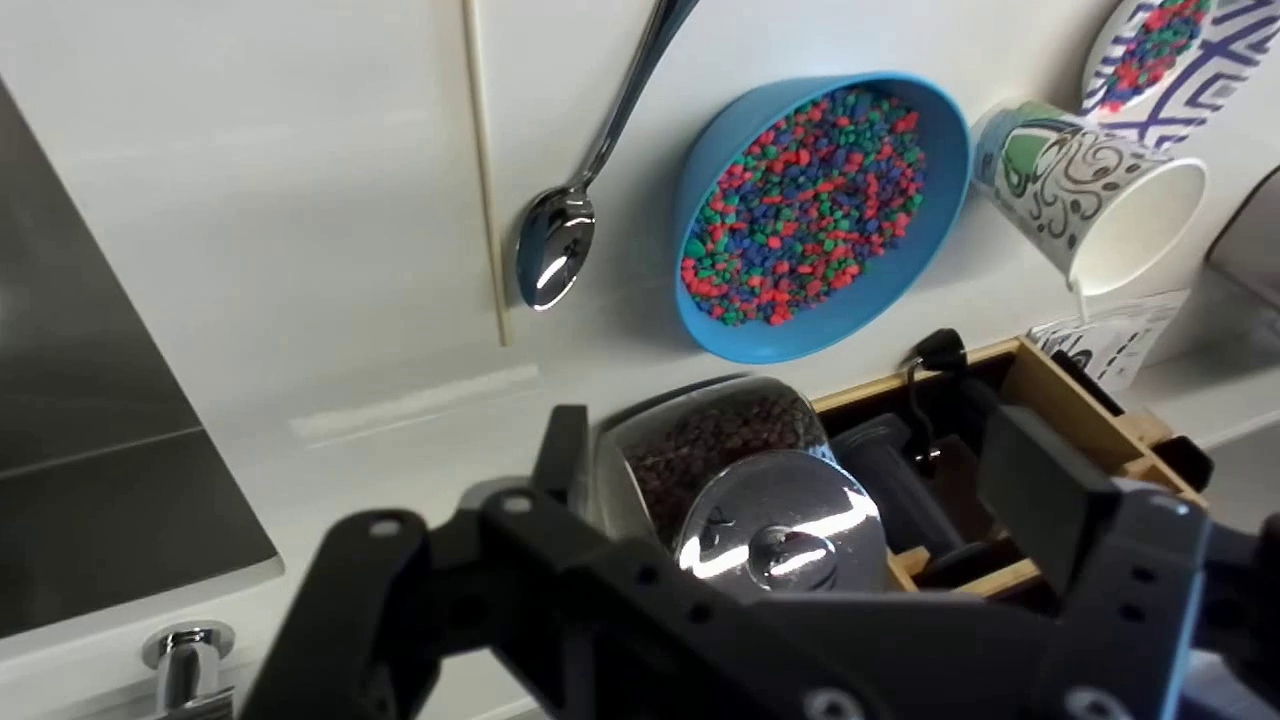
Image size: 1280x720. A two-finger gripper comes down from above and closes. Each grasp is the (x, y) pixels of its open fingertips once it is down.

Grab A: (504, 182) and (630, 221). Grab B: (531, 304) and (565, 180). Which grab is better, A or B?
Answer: B

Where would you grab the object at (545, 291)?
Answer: [[498, 228], [596, 258]]

